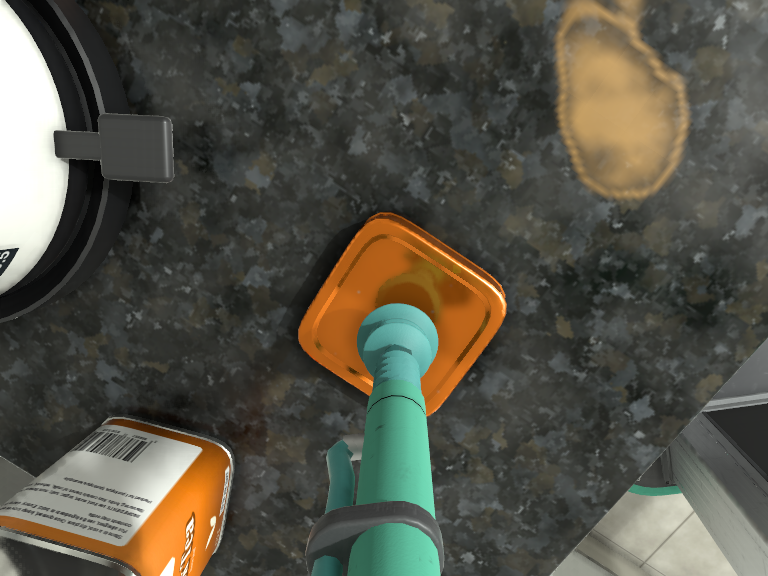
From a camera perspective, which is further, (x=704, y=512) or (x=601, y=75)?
(x=704, y=512)

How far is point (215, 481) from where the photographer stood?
0.918 ft

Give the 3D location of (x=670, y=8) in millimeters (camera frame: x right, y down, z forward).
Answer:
(116, -113, 230)

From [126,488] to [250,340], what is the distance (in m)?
0.085

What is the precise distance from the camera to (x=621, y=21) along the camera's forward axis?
0.233m

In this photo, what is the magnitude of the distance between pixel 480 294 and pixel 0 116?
196mm

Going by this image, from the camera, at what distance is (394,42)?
24.4cm

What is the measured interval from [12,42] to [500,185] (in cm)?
20.2

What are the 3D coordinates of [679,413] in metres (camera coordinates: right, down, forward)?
(0.140, 0.059, 0.270)

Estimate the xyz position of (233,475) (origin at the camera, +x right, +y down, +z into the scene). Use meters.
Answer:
(-0.080, 0.100, 0.304)

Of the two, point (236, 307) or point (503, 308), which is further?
point (236, 307)

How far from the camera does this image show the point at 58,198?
240mm

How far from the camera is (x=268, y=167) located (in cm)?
26.3

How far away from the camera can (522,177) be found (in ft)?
0.827

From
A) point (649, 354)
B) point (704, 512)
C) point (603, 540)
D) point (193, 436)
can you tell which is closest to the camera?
point (649, 354)

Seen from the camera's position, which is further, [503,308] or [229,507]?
[229,507]

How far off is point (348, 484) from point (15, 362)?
250 millimetres

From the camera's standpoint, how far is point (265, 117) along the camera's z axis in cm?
25.8

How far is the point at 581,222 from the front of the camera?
0.254 metres

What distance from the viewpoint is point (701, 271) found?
25.3 cm

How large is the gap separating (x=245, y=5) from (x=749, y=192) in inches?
9.10

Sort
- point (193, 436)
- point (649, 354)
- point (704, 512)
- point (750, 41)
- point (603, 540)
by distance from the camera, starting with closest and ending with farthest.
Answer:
point (750, 41) → point (649, 354) → point (193, 436) → point (704, 512) → point (603, 540)

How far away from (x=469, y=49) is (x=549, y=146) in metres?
0.054
